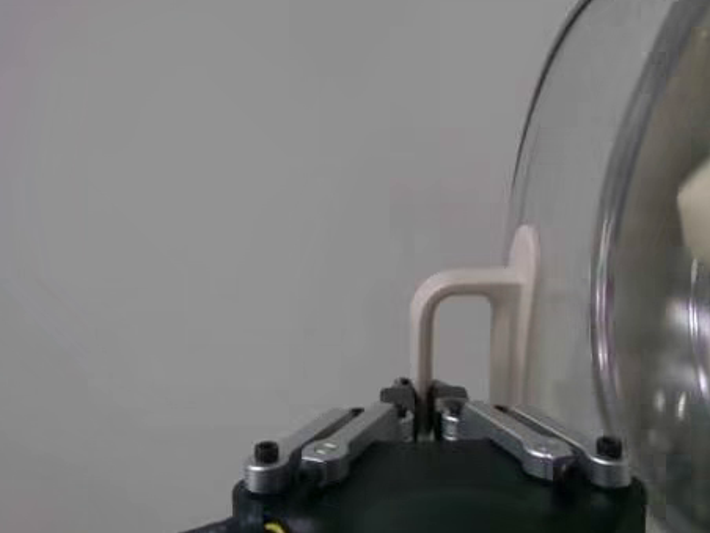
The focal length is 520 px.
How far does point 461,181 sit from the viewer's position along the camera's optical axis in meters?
0.524

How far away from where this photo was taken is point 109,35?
52.5cm

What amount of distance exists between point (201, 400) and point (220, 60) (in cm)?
36.5

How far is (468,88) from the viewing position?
1.655ft

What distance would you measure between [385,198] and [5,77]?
0.399 metres

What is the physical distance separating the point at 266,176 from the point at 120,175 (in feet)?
0.505

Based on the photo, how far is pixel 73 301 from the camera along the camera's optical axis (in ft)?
1.936

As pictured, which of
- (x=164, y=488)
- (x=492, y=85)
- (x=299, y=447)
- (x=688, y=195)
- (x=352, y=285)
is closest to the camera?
(x=299, y=447)

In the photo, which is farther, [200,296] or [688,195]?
[200,296]

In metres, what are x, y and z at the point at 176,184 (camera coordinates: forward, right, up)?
(0.549, -0.183, 0.084)

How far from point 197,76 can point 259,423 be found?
38.0 centimetres

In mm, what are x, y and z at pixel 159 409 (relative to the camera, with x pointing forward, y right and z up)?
(607, -223, -164)

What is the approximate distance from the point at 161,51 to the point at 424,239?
12.71 inches

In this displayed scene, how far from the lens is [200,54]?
0.521m

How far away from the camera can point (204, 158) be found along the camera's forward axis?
54.0cm

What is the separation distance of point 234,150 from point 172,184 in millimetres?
77

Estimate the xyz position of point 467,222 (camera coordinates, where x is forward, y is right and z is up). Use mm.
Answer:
(532, 118, 46)

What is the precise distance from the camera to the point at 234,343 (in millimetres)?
579

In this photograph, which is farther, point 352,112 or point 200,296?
point 200,296

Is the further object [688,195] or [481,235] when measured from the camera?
[481,235]

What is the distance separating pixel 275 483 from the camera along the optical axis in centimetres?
15.2

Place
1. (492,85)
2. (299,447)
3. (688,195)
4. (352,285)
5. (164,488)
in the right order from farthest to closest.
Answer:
(164,488) → (352,285) → (492,85) → (688,195) → (299,447)

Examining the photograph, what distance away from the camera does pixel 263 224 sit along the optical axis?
0.548 m
